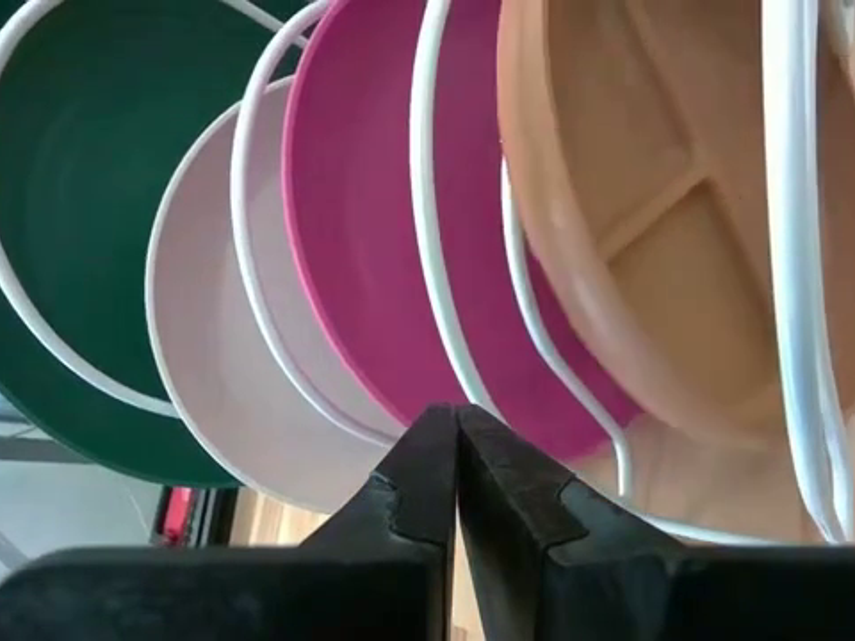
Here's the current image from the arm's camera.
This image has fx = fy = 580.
In the plane normal to the approach direction, the tool must move to align with the large dark green plate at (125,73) by 12.1 cm left and 7.2 cm up.
In the pointing direction, the distance still to close between the jaws and the large dark green plate is 15.2 cm.
